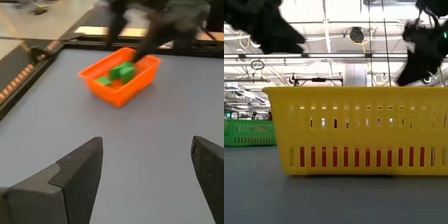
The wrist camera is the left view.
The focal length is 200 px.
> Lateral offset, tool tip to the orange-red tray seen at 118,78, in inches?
1.4 in to the left
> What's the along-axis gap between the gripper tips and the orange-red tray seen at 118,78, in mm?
about 394 mm
